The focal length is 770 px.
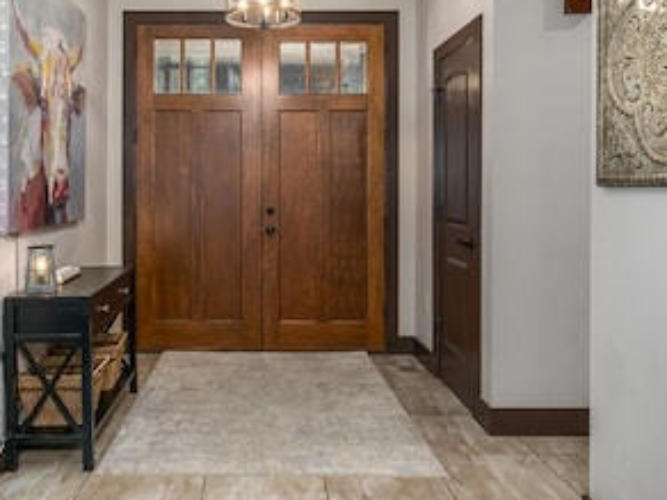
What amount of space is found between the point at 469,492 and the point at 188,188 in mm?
3155

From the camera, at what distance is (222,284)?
566 centimetres

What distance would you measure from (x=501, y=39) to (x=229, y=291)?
2.76 m

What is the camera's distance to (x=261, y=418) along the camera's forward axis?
4078 mm

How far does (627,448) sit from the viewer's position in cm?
258

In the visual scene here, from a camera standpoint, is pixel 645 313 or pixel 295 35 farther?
pixel 295 35

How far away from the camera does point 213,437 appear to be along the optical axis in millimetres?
3765

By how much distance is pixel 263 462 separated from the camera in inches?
136

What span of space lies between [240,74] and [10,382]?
305cm

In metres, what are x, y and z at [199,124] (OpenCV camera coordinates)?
(-0.98, -0.92, 5.51)

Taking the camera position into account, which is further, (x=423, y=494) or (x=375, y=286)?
(x=375, y=286)

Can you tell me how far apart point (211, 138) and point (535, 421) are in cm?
292

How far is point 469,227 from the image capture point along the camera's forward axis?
14.4ft

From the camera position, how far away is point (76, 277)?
12.9 feet

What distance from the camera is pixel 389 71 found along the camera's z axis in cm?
564

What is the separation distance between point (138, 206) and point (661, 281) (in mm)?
4005

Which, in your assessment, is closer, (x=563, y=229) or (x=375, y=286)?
(x=563, y=229)

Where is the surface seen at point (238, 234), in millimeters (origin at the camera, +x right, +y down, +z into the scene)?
(-703, -122, 5620)

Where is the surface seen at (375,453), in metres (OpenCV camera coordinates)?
(0.17, 0.90, 3.61)

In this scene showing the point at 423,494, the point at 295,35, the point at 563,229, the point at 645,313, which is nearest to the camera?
the point at 645,313

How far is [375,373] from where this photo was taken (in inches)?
203

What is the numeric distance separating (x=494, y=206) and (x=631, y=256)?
151cm

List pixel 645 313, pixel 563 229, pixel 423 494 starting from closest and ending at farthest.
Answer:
pixel 645 313
pixel 423 494
pixel 563 229
